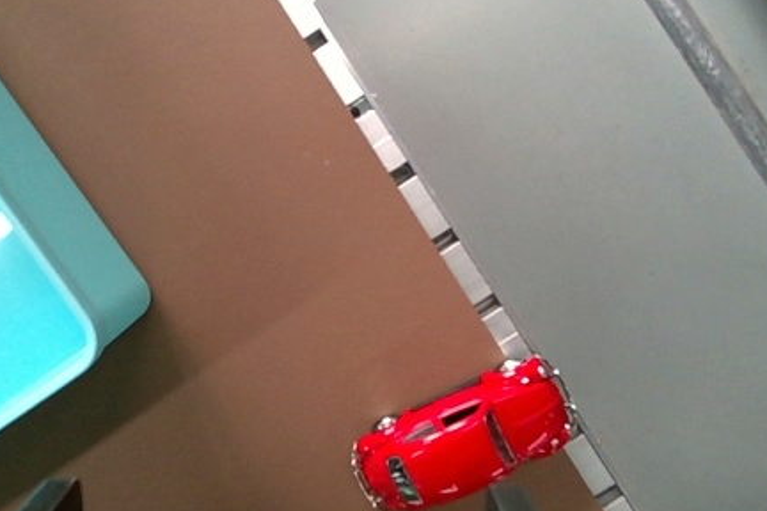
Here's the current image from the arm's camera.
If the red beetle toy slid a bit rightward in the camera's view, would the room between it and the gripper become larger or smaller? larger
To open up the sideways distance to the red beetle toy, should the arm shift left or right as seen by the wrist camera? left
